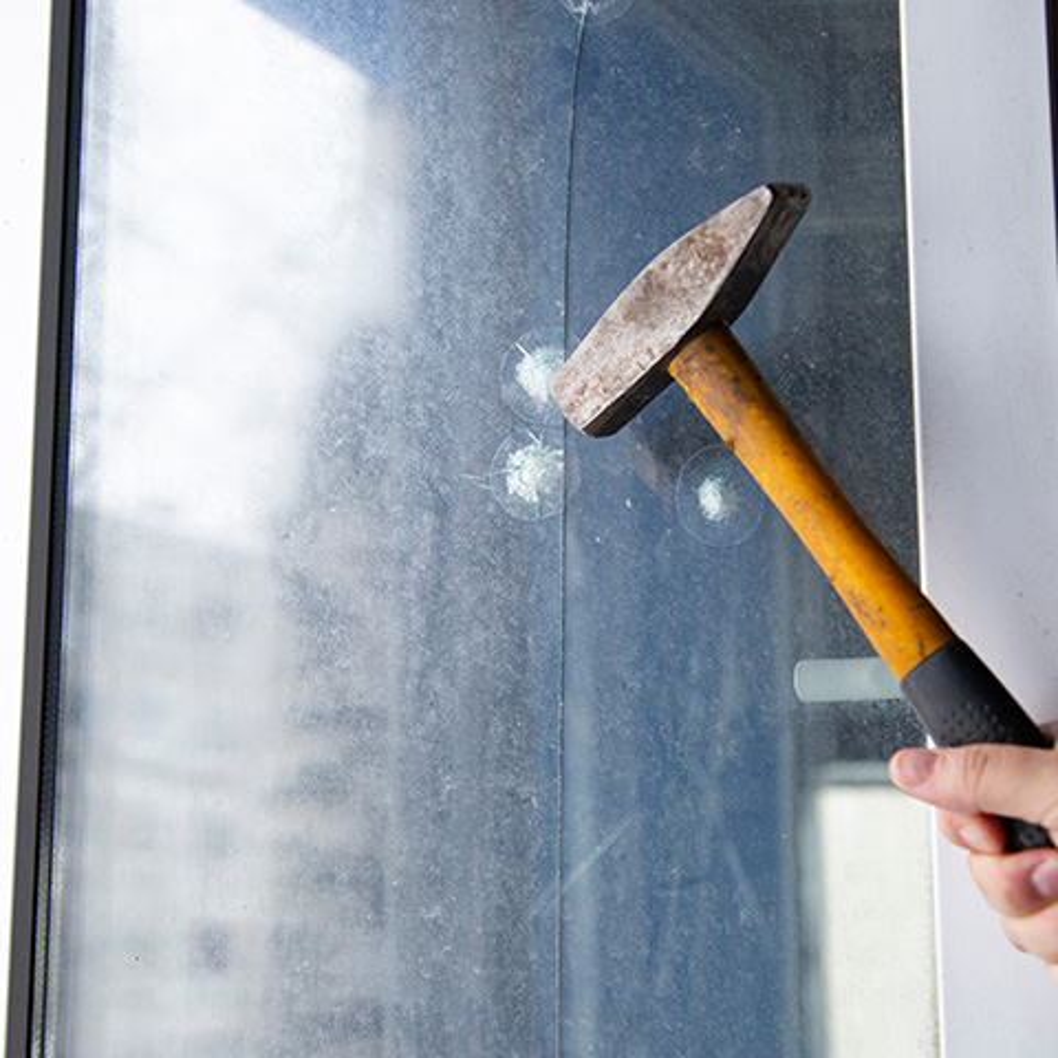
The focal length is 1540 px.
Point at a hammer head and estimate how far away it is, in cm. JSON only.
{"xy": [675, 307], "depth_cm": 59.3}
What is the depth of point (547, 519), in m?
0.675
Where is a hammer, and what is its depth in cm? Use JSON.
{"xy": [776, 455], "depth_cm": 57.8}
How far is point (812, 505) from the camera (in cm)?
56.8
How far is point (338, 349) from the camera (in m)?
0.723
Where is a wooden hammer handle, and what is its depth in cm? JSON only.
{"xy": [854, 558], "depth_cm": 55.7}
